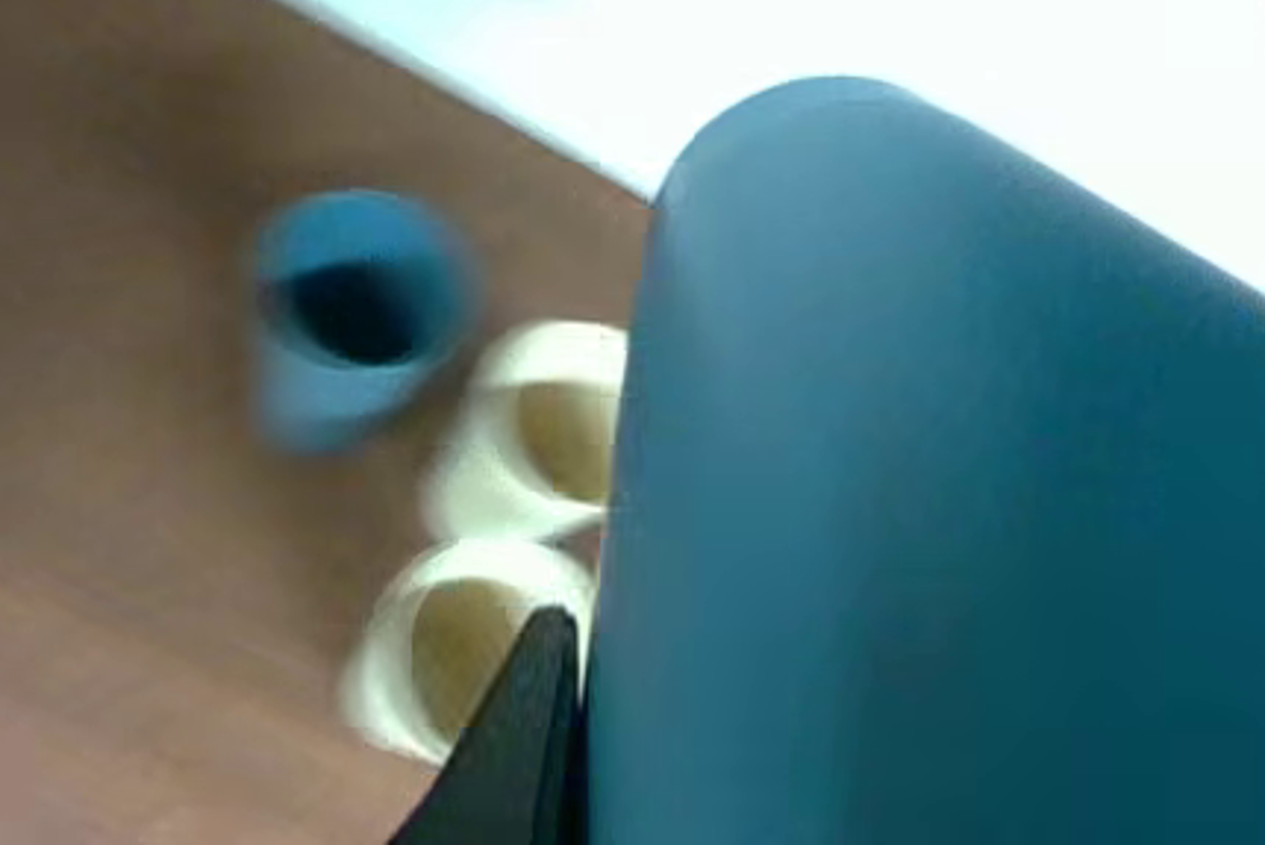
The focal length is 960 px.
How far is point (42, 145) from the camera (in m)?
0.570
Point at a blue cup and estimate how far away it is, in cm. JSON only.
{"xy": [369, 304], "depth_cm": 51.0}
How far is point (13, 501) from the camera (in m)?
0.489
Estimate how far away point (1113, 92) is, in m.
0.538
